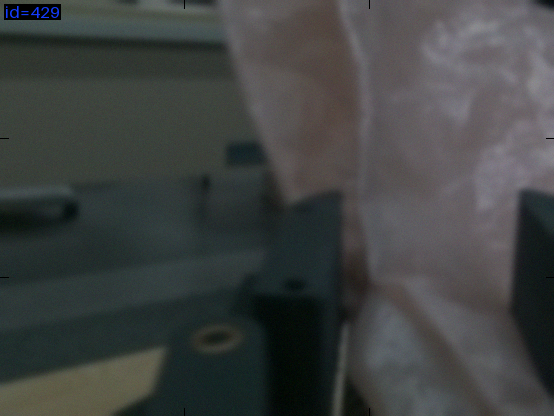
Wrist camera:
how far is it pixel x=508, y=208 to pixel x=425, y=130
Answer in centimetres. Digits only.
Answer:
3.3
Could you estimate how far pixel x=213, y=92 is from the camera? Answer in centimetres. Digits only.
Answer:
153.5
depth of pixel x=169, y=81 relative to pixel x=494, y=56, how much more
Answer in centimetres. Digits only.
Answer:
129.9
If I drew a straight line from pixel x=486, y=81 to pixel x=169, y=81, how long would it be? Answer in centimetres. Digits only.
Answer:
136.7
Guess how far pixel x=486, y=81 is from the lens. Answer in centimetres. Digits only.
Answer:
18.1
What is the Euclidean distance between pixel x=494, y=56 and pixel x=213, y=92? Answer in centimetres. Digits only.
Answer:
138.8
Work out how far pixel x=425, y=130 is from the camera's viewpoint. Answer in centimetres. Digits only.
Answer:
16.9
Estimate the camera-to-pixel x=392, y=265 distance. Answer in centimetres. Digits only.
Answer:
13.8
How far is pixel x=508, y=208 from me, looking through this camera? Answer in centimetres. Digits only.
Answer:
16.4
